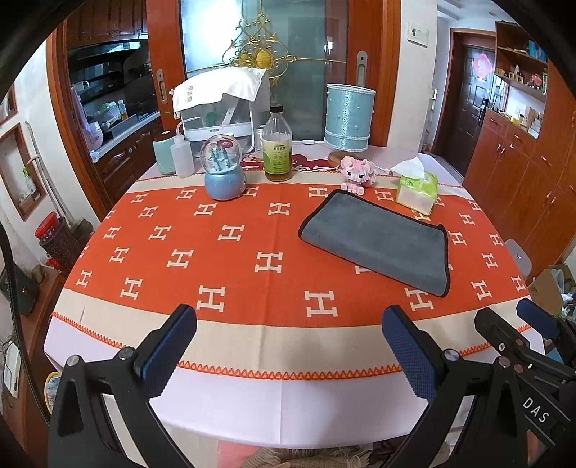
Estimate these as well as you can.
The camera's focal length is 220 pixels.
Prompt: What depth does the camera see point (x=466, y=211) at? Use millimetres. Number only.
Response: 489

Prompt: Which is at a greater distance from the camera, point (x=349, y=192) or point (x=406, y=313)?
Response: point (x=349, y=192)

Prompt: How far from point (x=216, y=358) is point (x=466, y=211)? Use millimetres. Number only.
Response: 710

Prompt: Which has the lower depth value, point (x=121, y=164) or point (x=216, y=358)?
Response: point (x=216, y=358)

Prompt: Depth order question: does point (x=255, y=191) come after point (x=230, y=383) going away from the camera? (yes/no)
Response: yes

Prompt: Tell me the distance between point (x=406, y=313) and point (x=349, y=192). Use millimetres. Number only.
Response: 302

